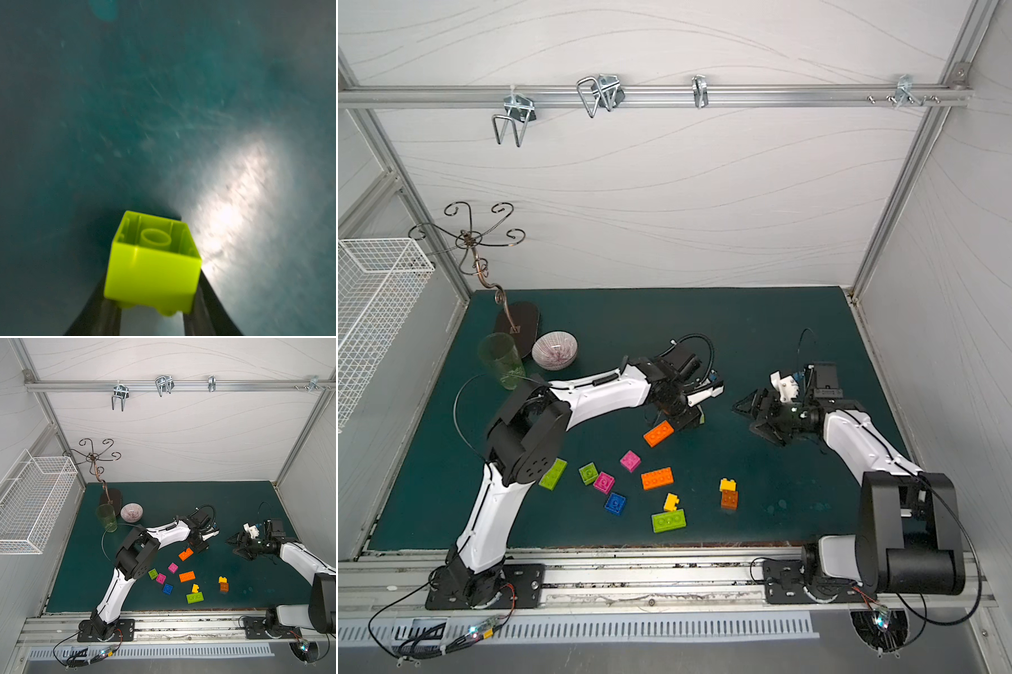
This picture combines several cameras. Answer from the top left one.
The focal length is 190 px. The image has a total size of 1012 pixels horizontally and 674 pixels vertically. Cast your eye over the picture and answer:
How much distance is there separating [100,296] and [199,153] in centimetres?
7.0

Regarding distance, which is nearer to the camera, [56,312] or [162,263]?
[162,263]

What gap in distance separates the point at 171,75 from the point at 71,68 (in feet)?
0.15

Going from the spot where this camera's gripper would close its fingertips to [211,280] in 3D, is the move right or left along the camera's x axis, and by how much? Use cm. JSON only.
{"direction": "right", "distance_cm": 2.9}

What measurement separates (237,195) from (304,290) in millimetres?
65

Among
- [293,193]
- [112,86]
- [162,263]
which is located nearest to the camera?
[162,263]

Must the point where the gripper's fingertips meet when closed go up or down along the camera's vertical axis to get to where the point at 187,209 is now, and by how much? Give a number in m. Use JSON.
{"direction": "up", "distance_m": 0.029}

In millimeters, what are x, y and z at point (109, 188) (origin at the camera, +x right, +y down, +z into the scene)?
(-28, 9, 88)

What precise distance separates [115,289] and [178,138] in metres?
0.06

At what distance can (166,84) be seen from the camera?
8.8 centimetres

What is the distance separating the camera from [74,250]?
0.289ft

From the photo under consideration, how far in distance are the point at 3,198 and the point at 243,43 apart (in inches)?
5.20

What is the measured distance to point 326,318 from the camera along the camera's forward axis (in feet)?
0.38

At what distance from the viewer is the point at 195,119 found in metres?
0.09

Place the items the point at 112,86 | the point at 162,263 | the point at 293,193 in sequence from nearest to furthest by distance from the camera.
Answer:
the point at 162,263, the point at 112,86, the point at 293,193

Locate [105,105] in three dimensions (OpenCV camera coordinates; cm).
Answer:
(-2.9, -2.7, 8.4)

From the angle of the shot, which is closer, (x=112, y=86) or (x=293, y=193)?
(x=112, y=86)

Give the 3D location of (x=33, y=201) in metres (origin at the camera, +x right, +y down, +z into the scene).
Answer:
(-0.062, 0.014, 0.083)

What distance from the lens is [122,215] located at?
90mm

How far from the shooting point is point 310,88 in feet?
0.33

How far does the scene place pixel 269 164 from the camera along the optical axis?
0.330ft

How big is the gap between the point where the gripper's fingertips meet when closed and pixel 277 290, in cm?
6.9

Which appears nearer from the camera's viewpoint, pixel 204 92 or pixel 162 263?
pixel 162 263

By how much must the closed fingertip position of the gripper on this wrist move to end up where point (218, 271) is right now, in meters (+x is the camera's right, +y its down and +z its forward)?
(0.033, 0.002, 0.005)

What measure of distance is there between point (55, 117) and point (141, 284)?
0.07 meters

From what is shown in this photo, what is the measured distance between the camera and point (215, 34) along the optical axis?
9.0 cm

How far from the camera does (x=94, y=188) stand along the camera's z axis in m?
0.09
